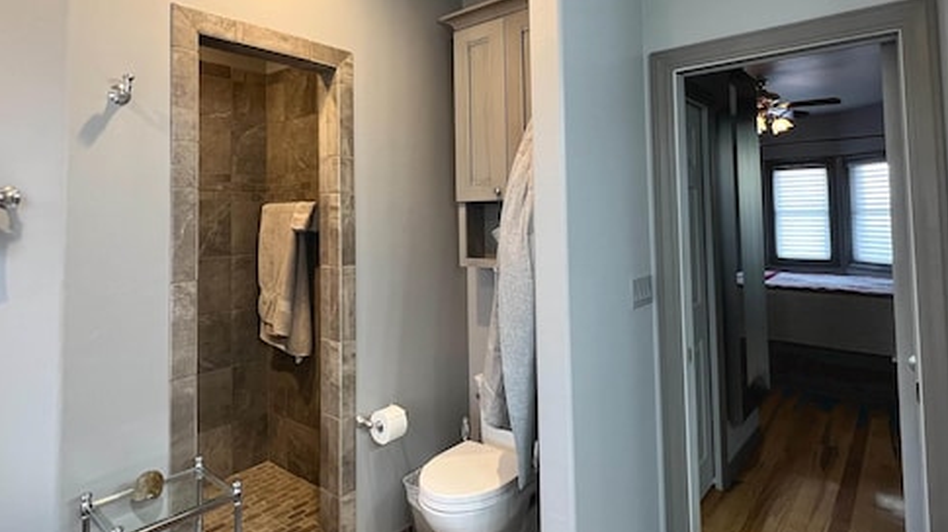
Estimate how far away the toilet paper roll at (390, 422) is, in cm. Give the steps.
Opposite edges: (367, 431), (407, 414)
Physical size: about 18.5 cm
Size in pixels = sqrt((407 - 367)^2 + (431 - 414)^2) = 43 px
Focal length: about 530 px
Distance = focal length * physical size / size in pixels = 530 * 18.5 / 43 = 228.0 cm
